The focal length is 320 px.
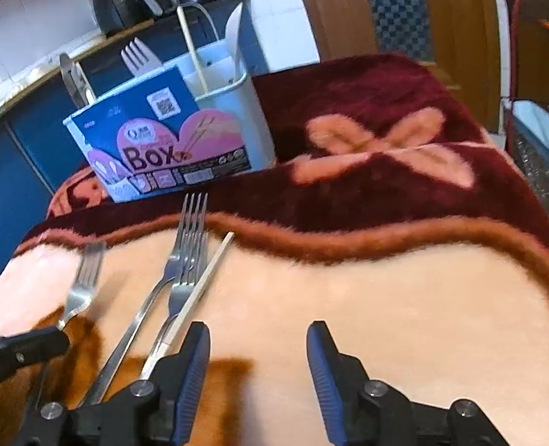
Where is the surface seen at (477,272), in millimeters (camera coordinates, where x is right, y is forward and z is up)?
(108, 139, -23)

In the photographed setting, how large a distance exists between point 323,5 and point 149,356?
4.884 feet

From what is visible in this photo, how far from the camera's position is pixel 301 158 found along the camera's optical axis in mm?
299

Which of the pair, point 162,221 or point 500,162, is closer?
point 500,162

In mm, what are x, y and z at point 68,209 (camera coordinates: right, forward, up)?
(-305, 394, 26)

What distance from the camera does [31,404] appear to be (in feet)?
0.473

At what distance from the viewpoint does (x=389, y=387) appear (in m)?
0.074

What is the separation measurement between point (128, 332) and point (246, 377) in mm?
88

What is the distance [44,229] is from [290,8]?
4.696ft

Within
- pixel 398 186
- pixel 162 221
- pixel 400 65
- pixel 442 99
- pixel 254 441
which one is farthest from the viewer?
pixel 400 65

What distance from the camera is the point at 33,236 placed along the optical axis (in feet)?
1.115

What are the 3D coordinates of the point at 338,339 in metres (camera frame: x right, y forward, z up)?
(0.031, 0.138, -0.054)

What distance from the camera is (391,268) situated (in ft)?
0.521

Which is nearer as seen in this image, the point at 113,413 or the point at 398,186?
the point at 113,413

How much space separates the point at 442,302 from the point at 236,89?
0.210m

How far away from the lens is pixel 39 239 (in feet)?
1.062

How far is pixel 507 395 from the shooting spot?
0.090 metres

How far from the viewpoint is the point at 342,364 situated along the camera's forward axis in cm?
8.9

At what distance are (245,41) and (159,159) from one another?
135.2 cm

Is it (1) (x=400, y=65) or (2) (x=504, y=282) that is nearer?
(2) (x=504, y=282)

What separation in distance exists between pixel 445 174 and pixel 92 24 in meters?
1.594

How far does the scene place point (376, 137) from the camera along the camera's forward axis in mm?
283

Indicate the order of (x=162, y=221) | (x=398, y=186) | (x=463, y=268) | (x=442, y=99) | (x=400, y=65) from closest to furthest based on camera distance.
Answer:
(x=463, y=268) → (x=398, y=186) → (x=162, y=221) → (x=442, y=99) → (x=400, y=65)
